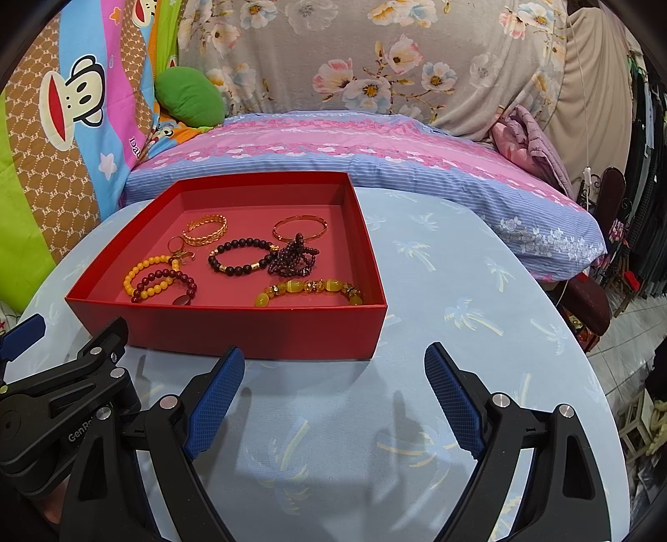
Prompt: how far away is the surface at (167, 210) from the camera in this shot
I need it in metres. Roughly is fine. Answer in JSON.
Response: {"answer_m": 0.28}

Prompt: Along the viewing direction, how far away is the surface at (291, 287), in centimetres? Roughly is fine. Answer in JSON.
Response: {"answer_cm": 20}

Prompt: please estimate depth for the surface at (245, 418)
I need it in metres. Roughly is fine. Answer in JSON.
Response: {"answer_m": 0.13}

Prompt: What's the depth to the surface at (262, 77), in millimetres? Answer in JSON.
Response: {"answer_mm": 854}

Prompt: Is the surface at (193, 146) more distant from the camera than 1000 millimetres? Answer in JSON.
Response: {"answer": false}

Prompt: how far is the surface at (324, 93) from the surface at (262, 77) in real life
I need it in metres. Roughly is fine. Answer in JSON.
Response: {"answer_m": 0.30}

